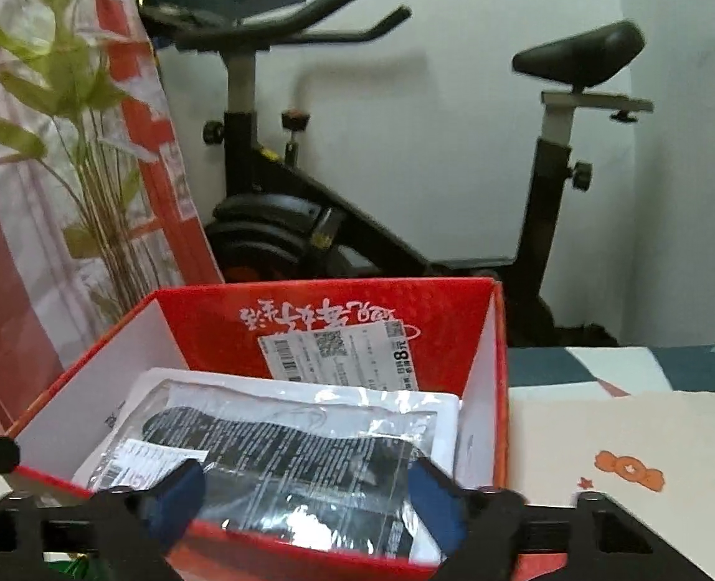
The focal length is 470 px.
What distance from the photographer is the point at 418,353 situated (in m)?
0.356

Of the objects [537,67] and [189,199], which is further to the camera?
[189,199]

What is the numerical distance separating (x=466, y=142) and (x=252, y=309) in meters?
0.793

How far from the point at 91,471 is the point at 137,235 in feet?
1.593

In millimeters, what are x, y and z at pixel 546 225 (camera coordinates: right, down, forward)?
(336, -122, 776)

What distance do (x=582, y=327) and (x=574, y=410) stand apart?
854 millimetres

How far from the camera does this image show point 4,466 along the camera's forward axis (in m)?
0.161

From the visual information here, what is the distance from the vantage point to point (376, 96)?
1014mm

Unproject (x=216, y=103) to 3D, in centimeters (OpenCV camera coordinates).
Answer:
(-33.2, -47.3, 104.8)

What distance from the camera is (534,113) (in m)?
0.935

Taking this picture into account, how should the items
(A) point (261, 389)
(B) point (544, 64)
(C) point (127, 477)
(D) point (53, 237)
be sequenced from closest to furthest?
(C) point (127, 477) < (A) point (261, 389) < (D) point (53, 237) < (B) point (544, 64)

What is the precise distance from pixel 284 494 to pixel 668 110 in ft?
2.857

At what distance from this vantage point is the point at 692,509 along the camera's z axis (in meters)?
0.243

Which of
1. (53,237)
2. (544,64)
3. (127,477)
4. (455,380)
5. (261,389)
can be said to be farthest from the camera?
(544,64)

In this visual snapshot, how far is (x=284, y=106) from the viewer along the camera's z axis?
1.076m

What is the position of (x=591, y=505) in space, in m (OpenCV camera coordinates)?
(0.054, 0.045, 0.087)

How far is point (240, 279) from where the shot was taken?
0.975 metres

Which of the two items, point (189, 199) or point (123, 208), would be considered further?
point (189, 199)

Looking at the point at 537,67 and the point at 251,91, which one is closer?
the point at 537,67

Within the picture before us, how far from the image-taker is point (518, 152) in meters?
0.981

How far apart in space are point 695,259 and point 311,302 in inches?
25.82

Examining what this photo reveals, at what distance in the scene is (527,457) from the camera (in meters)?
0.329

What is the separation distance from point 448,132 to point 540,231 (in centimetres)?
35.5
